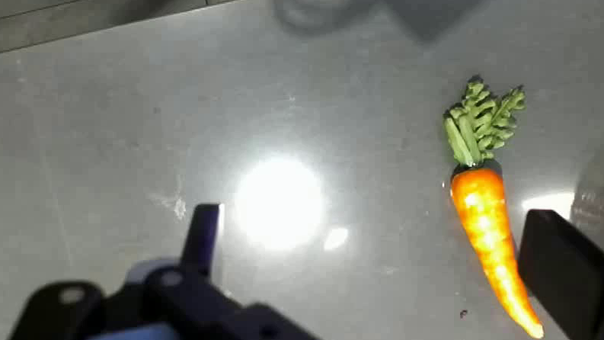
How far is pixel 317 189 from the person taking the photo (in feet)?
1.651

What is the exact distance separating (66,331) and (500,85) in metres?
0.444

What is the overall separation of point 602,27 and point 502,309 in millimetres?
253

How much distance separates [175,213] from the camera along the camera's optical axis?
0.516 m

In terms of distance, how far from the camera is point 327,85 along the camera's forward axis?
0.485 m

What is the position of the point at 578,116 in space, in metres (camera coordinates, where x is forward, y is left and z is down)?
(0.476, -0.228, -0.044)

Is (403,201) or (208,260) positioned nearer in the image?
(208,260)

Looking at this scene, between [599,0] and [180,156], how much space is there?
0.372 metres

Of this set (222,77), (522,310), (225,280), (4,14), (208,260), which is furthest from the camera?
(4,14)

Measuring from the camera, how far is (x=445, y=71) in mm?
477

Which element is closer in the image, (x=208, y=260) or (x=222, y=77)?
(x=208, y=260)

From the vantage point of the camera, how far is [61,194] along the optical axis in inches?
20.38

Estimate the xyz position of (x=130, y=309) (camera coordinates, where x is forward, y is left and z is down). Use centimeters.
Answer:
(11.2, 3.5, 2.8)

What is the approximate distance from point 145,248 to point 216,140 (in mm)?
126

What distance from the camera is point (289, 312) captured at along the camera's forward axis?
0.527 m

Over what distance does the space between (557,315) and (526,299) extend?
0.334 meters

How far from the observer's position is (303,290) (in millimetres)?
521

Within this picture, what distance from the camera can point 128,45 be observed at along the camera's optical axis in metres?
0.487

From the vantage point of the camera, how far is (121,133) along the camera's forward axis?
50.3 cm

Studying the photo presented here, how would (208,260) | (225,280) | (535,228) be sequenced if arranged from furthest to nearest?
(225,280), (535,228), (208,260)

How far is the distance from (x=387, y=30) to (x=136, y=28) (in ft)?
0.711

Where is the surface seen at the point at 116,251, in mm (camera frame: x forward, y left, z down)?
(526, 178, 78)

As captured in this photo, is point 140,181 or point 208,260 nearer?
point 208,260
